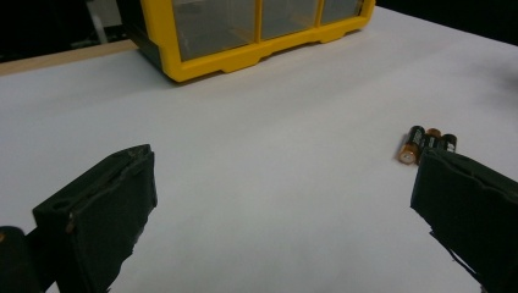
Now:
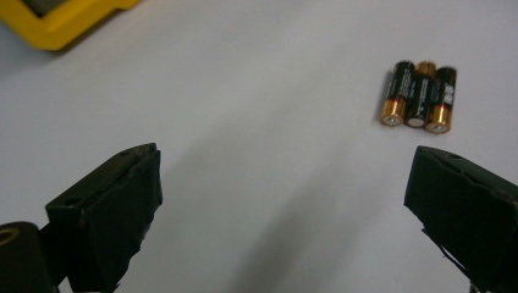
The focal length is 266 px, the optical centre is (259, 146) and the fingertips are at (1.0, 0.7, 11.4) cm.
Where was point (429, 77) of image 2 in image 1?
[435, 137]
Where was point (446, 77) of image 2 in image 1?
[449, 139]
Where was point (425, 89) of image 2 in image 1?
[432, 142]
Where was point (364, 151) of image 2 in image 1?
[384, 175]
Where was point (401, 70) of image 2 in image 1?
[414, 130]
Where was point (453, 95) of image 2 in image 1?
[454, 150]
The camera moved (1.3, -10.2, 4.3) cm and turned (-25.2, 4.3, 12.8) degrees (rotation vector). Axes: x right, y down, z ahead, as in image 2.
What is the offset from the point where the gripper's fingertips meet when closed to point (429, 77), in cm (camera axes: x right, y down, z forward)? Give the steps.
Same point in image 1: (435, 137)
Lens distortion: small
Without the rotation = (435, 137) rotated by (25.2, -4.3, -12.8) degrees = (411, -29)
Shift in y = -29 - 77 = -106 px
Pixels from centre = -29 - 146 = -175 px
Depth = (focal length * move down - pixels from centre * move ahead) / shift = (266 * (-10.2) - (-175) * 4.3) / (-106) = (-2713.2 - (-752.5)) / (-106) = -1960.7 / (-106) = 18.5 cm
Right of the camera ~ 12.0 cm
Down from the camera ~ -4.9 cm
From the fingertips = (right, down, depth) - fingertips = (12.0, -4.9, 18.5) - (1.0, 0.7, 11.4) = (11.0, -5.6, 7.1) cm
Would the fingertips close on that exact spot? no
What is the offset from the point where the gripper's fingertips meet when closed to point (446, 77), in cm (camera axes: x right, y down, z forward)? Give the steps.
Same point in image 1: (449, 139)
Lens distortion: small
Without the rotation = (449, 139) rotated by (25.2, -4.3, -12.8) degrees = (426, -30)
Shift in y = -30 - 77 = -107 px
Pixels from centre = -30 - 146 = -176 px
Depth = (focal length * move down - pixels from centre * move ahead) / shift = (266 * (-10.2) - (-176) * 4.3) / (-107) = (-2713.2 - (-756.8)) / (-107) = -1956.4 / (-107) = 18.3 cm
Right of the camera ~ 13.1 cm
Down from the camera ~ -4.8 cm
From the fingertips = (right, down, depth) - fingertips = (13.1, -4.8, 18.3) - (1.0, 0.7, 11.4) = (12.1, -5.5, 6.9) cm
Would the fingertips close on that exact spot? no
